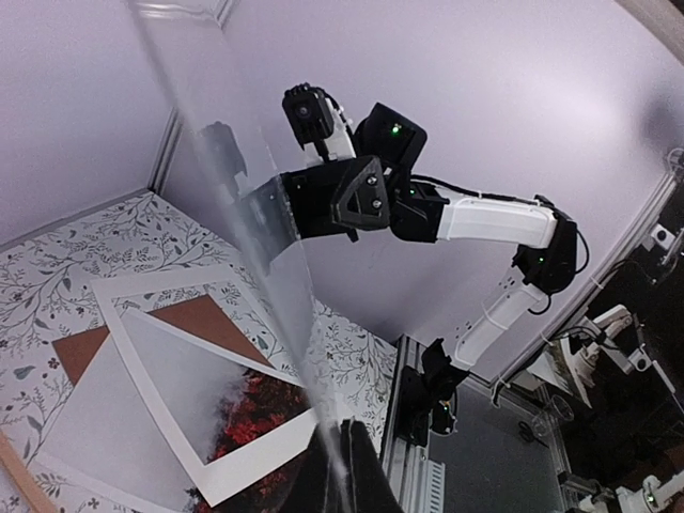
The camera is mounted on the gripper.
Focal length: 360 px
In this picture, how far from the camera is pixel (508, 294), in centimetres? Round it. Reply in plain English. Close to 52 centimetres.
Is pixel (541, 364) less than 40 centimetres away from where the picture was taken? no
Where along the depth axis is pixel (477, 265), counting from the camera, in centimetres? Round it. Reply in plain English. I'd estimate 77 centimetres.
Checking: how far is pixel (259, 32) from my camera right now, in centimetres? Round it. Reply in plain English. The depth is 68 centimetres.
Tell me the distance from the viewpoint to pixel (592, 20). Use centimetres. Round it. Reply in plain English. Depth: 52 centimetres.
